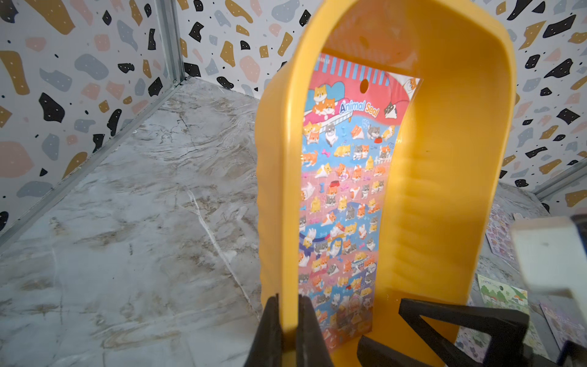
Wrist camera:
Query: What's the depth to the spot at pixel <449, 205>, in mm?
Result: roughly 153 mm
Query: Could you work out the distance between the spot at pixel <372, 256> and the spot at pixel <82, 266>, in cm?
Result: roughly 33.2 cm
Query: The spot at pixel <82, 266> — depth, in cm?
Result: roughly 24.9 cm
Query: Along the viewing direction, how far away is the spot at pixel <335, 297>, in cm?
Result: roughly 16.1 cm
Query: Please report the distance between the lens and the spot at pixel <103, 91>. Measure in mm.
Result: roughly 396 mm
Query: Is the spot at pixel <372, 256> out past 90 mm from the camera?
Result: yep
